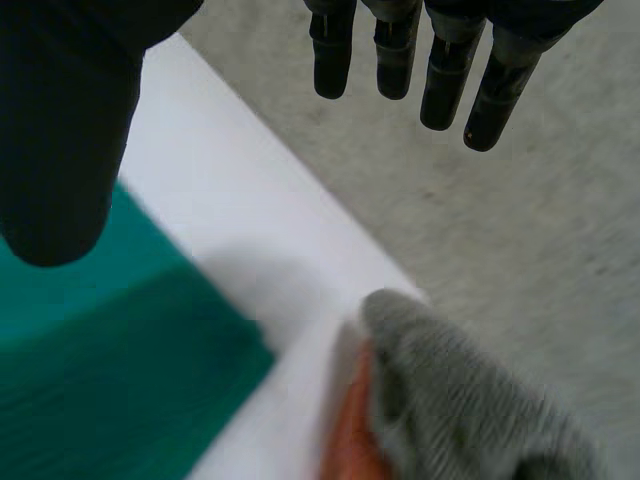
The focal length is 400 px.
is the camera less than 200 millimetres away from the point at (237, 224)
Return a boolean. false
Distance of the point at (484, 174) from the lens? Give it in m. 0.545
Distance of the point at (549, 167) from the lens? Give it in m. 0.518
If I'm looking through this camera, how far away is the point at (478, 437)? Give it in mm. 148
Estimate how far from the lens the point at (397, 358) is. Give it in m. 0.213
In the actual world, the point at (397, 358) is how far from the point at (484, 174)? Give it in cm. 41.2
